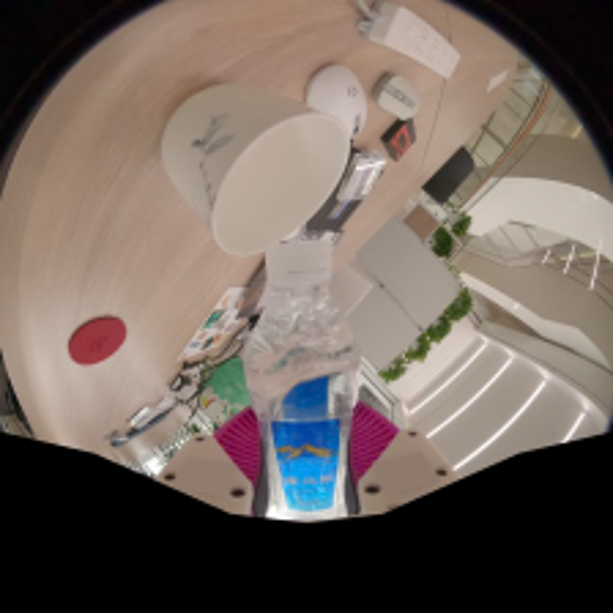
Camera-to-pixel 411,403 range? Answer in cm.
699
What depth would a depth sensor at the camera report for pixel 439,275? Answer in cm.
270
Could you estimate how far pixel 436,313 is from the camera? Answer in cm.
275
